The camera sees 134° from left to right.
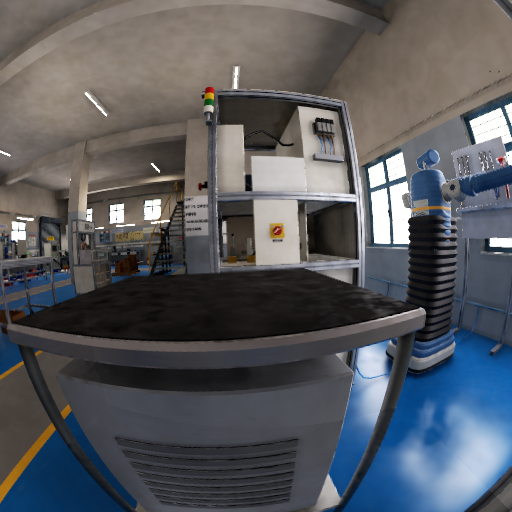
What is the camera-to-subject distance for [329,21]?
1987mm

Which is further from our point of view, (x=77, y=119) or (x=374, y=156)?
(x=77, y=119)

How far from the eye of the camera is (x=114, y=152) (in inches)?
255.06

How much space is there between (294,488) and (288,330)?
1.368 ft

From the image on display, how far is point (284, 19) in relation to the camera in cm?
206.7

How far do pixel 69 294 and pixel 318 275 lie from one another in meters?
5.614

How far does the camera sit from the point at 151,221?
11.216 m

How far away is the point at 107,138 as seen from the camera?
5.189 meters

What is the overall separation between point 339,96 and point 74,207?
7868 millimetres

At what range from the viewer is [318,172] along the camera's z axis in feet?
3.349

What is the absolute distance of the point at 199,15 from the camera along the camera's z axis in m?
1.872

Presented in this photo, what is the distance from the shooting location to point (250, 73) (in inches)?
142.35

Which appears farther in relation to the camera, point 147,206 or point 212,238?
point 147,206

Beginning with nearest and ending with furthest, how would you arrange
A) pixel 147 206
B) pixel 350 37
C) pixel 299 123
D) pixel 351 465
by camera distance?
1. pixel 351 465
2. pixel 299 123
3. pixel 350 37
4. pixel 147 206

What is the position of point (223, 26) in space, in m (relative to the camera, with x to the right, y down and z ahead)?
(-0.548, -3.872, 2.203)

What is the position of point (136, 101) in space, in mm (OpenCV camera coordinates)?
(-3001, -3880, 3963)

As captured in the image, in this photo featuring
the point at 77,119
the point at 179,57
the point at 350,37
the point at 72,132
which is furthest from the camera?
the point at 72,132

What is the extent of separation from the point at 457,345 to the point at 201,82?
617.8cm

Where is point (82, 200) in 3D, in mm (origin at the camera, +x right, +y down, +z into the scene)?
(-5576, -1784, 5341)

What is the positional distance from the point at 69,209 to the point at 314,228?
7.390m

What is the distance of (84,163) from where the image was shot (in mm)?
5178

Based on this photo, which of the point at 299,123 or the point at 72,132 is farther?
the point at 72,132

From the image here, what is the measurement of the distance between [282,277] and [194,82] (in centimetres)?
531.0
